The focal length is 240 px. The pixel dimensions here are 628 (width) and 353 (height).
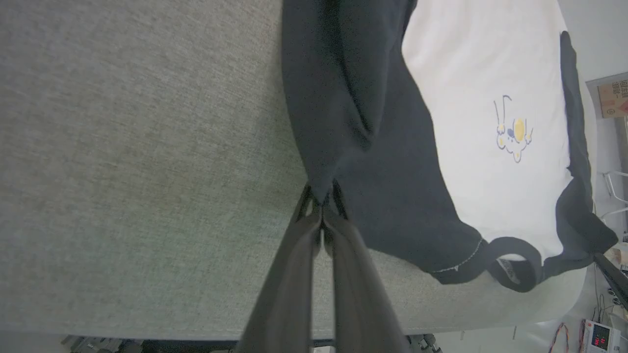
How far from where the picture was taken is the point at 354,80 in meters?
0.140

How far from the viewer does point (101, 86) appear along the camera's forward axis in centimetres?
9.4

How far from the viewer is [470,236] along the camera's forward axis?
0.193 m

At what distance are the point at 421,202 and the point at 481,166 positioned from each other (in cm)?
9.5

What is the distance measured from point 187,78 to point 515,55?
1.041 ft

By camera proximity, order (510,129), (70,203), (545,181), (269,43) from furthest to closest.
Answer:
(545,181), (510,129), (269,43), (70,203)

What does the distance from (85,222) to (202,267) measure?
5.2cm

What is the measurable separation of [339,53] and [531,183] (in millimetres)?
283

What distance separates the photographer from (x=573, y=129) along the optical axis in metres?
0.322

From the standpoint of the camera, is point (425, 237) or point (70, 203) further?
point (425, 237)

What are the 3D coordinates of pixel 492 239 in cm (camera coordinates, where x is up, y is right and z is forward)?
(-6.8, 17.2, 22.6)

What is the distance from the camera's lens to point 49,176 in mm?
88

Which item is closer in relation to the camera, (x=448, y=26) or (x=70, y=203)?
(x=70, y=203)

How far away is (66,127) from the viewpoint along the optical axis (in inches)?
3.52

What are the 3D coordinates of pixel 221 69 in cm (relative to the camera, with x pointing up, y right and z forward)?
(4.6, -4.3, 11.2)

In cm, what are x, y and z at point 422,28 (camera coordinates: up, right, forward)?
(10.3, 8.0, 17.5)

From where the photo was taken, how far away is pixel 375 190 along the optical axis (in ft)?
0.509

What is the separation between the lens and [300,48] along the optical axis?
12.9cm

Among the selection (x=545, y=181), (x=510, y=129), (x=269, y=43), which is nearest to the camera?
(x=269, y=43)

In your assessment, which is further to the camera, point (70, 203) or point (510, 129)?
point (510, 129)

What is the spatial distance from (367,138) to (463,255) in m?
0.130

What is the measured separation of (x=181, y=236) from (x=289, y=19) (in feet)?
0.396

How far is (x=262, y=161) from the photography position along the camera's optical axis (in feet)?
0.406
